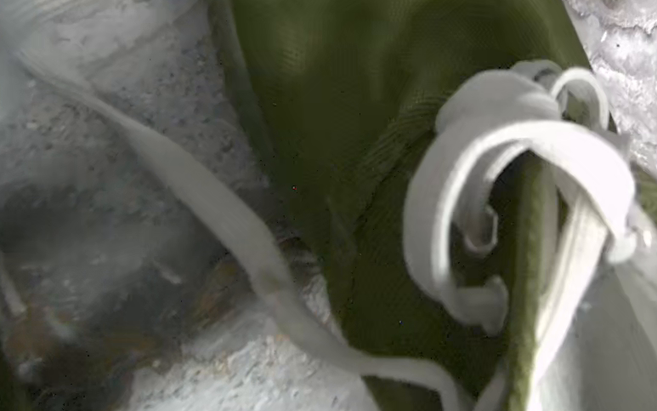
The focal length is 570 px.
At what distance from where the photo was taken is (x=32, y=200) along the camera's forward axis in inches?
5.99

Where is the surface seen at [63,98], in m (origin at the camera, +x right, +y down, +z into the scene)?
(-0.060, -0.025, 0.155)

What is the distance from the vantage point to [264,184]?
0.537ft

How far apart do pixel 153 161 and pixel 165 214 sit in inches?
0.50

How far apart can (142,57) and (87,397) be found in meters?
0.07

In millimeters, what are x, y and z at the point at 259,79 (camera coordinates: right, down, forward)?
(-15, -29, 143)

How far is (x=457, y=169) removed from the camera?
0.268ft

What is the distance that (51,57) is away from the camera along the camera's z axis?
6.07 inches

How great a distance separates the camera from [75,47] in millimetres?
156

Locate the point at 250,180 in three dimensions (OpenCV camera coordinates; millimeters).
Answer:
(-19, -7, 163)

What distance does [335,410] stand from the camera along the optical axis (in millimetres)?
164

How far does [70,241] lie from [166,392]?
40 mm

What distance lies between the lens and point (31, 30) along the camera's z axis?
15.4 centimetres

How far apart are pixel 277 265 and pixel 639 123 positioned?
140 mm

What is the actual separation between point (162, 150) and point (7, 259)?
37mm

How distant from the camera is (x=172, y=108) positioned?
0.524 ft

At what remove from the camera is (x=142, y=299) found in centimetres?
15.6

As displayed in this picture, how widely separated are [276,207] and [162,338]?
3.8 centimetres
